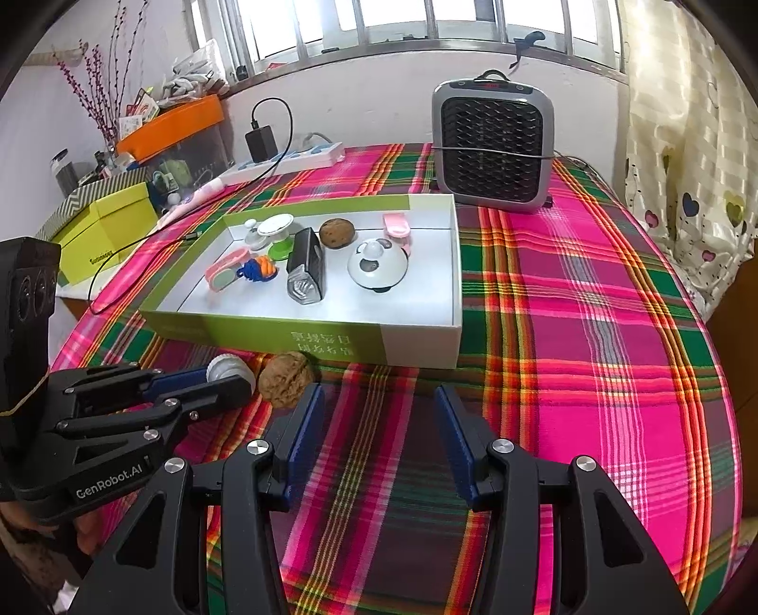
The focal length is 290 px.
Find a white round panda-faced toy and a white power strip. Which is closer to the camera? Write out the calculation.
White round panda-faced toy: at (377, 265), depth ≈ 19.6 cm
White power strip: at (320, 156), depth ≈ 41.8 cm
Depths: 19.6 < 41.8
Closer to the camera: white round panda-faced toy
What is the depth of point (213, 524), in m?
0.104
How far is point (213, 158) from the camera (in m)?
0.547
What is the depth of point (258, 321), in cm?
15.0
